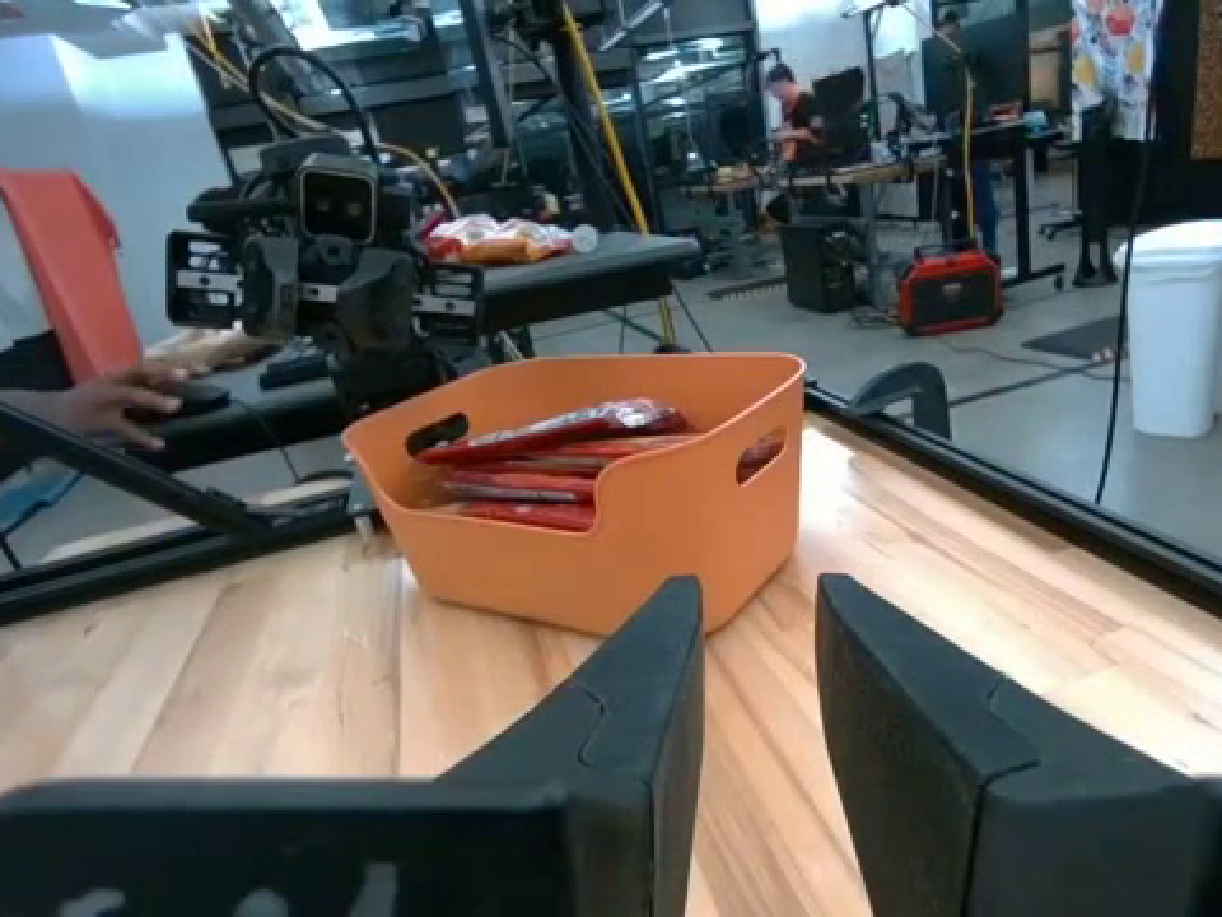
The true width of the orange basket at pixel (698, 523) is 0.265 meters.
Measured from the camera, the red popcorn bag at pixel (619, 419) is 0.525 meters away.
